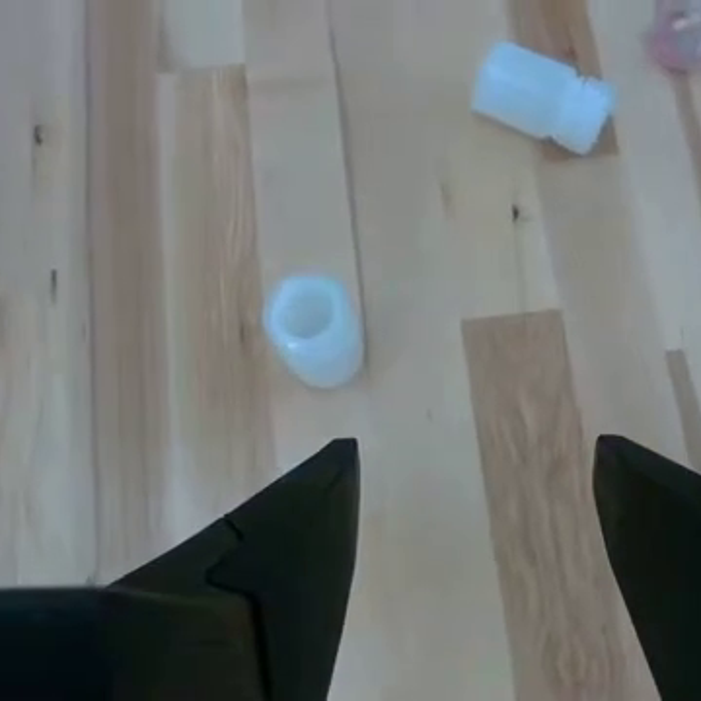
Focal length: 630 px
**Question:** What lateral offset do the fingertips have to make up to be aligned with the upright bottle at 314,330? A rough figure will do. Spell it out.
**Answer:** Left by five centimetres.

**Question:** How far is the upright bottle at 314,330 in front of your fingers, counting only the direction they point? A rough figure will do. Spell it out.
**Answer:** Twelve centimetres.

